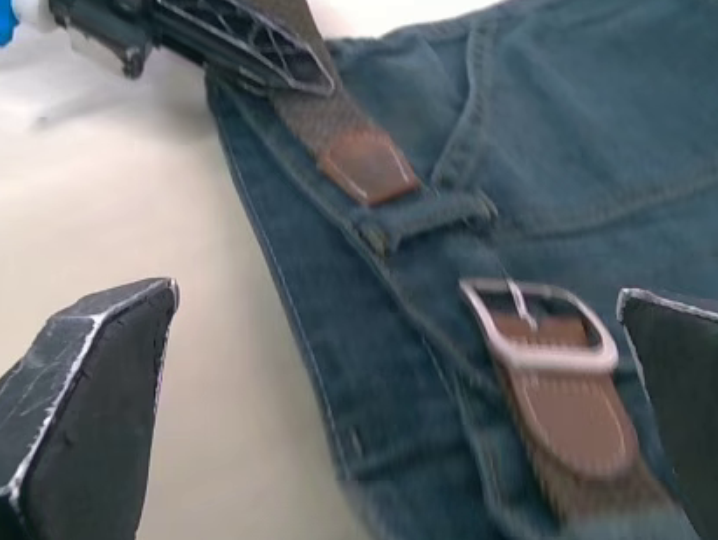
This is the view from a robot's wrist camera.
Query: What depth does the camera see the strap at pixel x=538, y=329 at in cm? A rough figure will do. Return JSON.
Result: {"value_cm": 21}
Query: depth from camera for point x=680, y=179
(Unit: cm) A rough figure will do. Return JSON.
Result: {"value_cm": 28}
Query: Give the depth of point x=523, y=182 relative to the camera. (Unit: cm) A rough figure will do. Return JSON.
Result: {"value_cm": 27}
